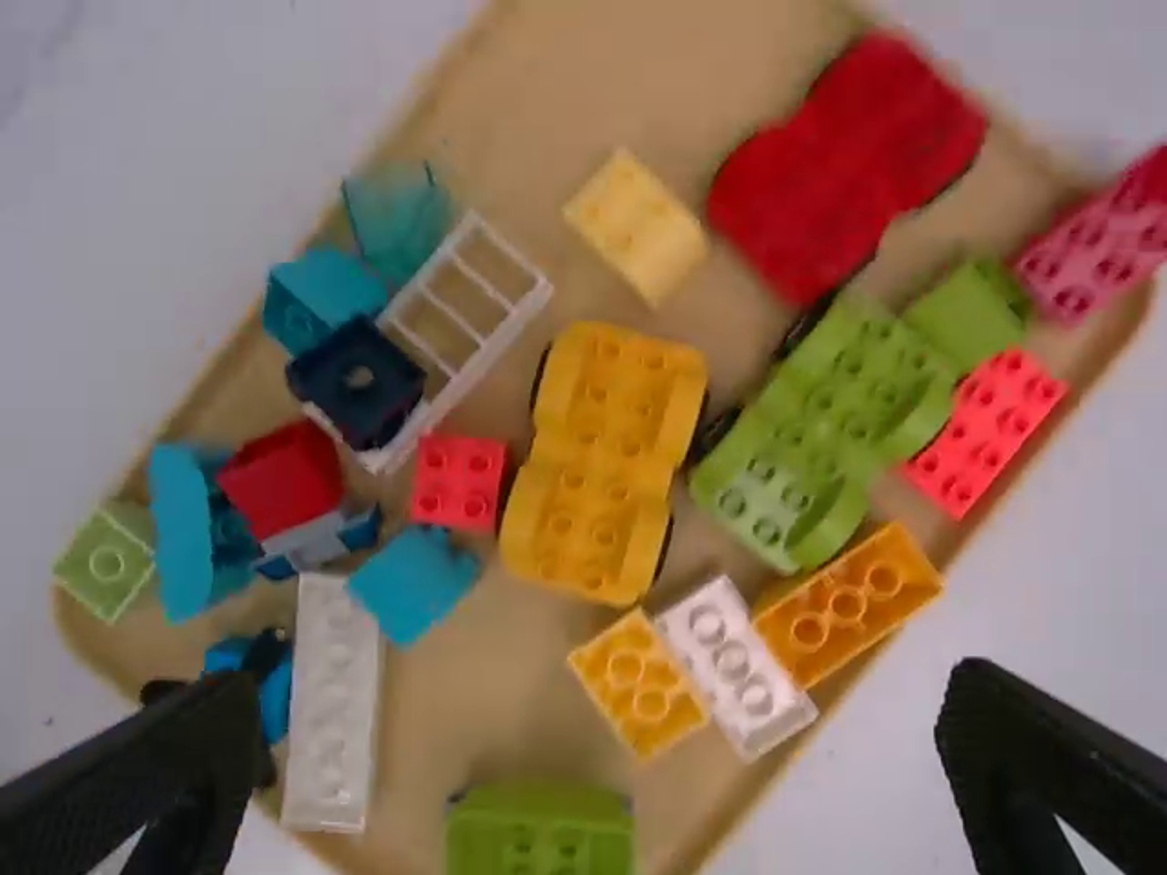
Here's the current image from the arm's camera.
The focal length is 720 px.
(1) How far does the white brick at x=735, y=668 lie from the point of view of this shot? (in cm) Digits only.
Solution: 26.7
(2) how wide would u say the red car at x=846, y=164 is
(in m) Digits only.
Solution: 0.052
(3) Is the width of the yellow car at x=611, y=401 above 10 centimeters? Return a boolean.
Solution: false
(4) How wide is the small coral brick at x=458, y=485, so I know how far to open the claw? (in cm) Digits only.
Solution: 3.3
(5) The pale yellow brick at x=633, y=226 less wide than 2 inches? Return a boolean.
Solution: true
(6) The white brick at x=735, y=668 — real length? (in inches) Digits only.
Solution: 2.6
